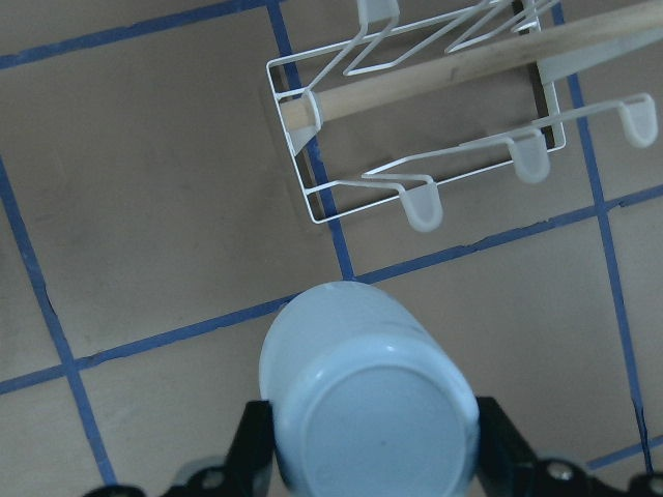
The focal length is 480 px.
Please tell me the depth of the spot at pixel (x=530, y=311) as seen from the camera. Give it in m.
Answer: The depth of the spot at pixel (x=530, y=311) is 0.434 m.
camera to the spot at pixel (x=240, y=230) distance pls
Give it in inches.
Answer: In this image, the depth of the spot at pixel (x=240, y=230) is roughly 15.4 in.
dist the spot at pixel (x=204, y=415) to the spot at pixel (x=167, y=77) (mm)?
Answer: The spot at pixel (x=167, y=77) lies at a distance from the spot at pixel (x=204, y=415) of about 275 mm.
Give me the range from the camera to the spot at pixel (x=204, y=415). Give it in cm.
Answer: The estimated depth of the spot at pixel (x=204, y=415) from the camera is 40.3 cm.
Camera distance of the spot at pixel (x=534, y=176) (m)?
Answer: Along the camera's viewing axis, the spot at pixel (x=534, y=176) is 0.257 m out.
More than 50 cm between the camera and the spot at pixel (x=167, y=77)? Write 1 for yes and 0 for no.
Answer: 0
